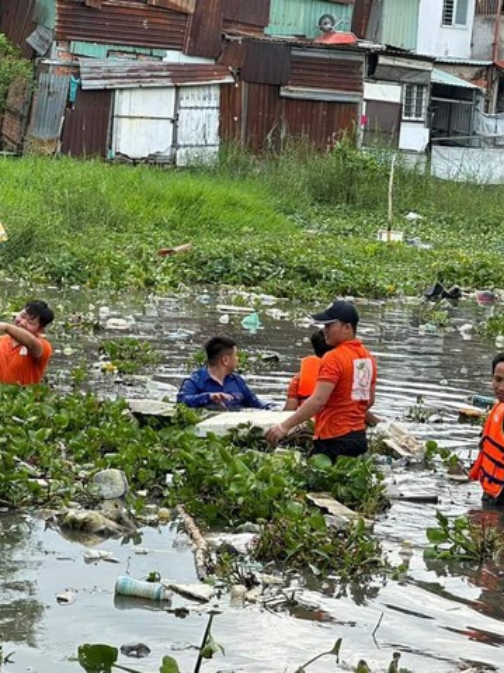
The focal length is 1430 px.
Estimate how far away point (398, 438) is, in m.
9.750
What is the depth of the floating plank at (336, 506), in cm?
774.6
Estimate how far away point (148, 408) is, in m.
9.289
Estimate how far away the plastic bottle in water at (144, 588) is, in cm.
632.4
